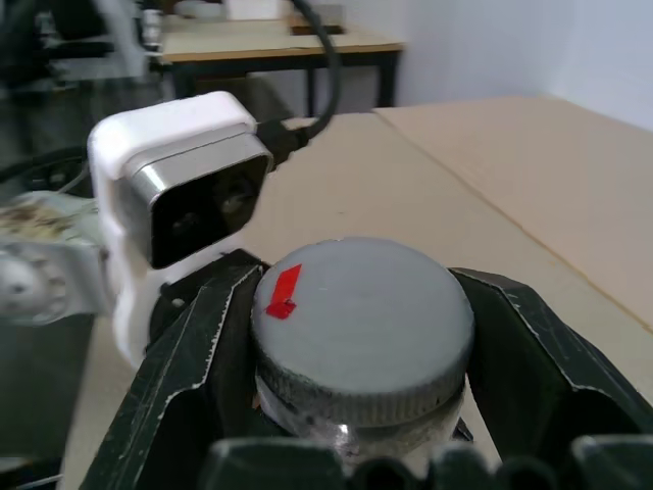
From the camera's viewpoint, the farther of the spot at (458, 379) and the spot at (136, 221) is the spot at (136, 221).
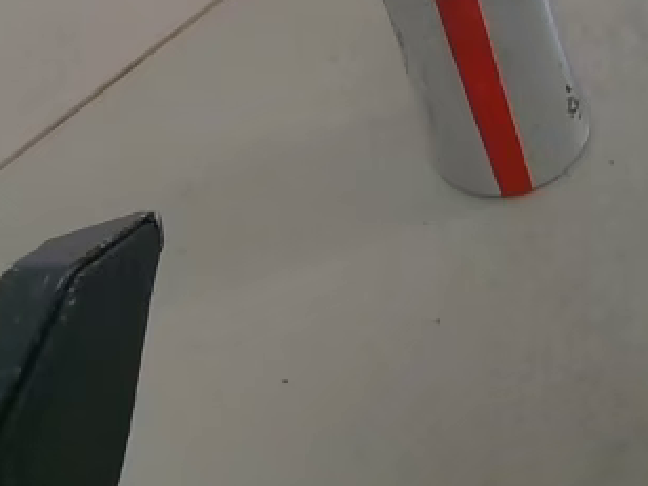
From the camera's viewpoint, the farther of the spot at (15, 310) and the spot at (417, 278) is the spot at (417, 278).
